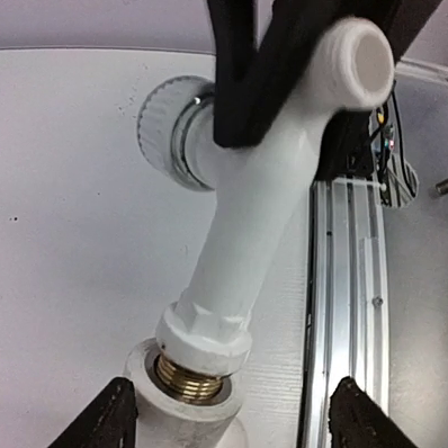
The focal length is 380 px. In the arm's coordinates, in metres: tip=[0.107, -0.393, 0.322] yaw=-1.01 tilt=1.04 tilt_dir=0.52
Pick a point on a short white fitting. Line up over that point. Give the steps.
Short white fitting: at (262, 180)
Spot straight below the gripper: (236, 395)
Offset right in the picture ≈ 0.003 m
Offset up in the picture ≈ 0.041 m
Picture right, in the arm's axes = (cos(yaw), sin(yaw)) = (cos(-1.01), sin(-1.01)) = (0.532, -0.847)
Picture up, in the arm's axes = (-sin(yaw), cos(yaw)) = (0.847, 0.532)
Move = offset right * picture right + offset up * picture up = 0.003 * (0.532, -0.847) + 0.041 * (0.847, 0.532) = (0.036, 0.019) m
Goal = tip + move = (0.107, -0.393) + (0.036, 0.019) = (0.143, -0.374) m
Distance to move = sqrt(0.036^2 + 0.019^2) = 0.041 m
Lined up to begin with (within 0.02 m)? 0.041 >= 0.02, so no
